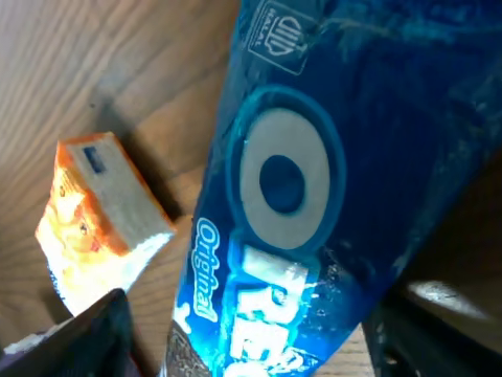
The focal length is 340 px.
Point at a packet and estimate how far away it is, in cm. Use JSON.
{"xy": [106, 228], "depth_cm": 11.9}
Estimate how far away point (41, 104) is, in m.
0.177
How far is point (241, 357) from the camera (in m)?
0.094
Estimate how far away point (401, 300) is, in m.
0.077
